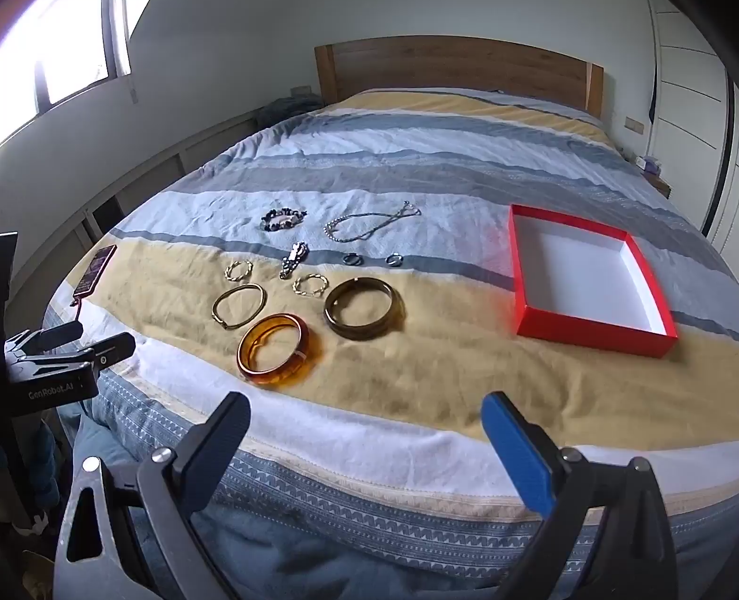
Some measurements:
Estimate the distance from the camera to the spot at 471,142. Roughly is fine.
approx. 71 centimetres
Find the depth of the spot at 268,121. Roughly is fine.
approx. 158 centimetres
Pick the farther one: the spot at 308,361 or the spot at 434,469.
the spot at 308,361
